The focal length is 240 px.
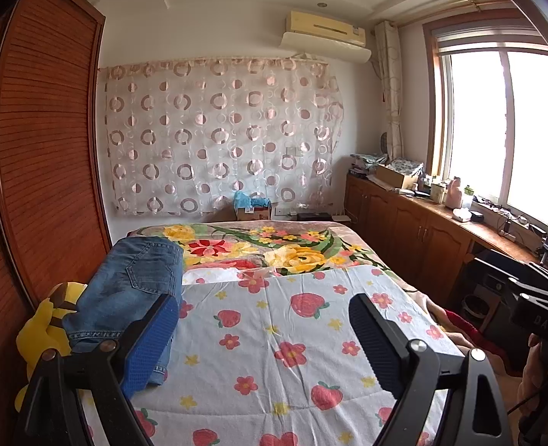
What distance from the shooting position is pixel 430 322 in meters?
0.39

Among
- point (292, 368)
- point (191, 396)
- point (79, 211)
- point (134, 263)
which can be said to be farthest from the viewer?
point (79, 211)

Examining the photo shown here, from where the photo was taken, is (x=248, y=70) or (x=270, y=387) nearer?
(x=270, y=387)

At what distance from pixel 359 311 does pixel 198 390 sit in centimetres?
29.1

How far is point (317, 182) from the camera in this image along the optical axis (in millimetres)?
2239

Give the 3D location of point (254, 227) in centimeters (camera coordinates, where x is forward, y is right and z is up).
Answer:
(150.0, -12.4, -3.0)

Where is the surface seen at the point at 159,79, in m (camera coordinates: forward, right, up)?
(1.599, -0.958, 1.249)

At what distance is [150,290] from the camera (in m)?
0.34

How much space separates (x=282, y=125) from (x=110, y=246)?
5.467 ft

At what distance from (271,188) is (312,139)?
0.60 meters

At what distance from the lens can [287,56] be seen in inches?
70.28

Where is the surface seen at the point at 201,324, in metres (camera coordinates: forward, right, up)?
(0.385, -0.129, -0.181)

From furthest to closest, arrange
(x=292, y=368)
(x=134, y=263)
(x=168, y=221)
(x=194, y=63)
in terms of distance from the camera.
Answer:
1. (x=168, y=221)
2. (x=194, y=63)
3. (x=134, y=263)
4. (x=292, y=368)

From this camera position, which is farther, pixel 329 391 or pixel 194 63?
pixel 194 63

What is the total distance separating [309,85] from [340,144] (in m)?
0.64

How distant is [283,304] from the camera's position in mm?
456

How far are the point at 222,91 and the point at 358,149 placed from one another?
1423 mm

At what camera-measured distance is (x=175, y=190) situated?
198.1cm

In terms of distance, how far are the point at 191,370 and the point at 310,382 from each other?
0.593 ft

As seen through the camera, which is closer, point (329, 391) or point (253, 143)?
point (329, 391)

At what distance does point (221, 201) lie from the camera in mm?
2123

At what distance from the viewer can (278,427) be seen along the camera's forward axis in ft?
0.74

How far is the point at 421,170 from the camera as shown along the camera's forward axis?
1712mm
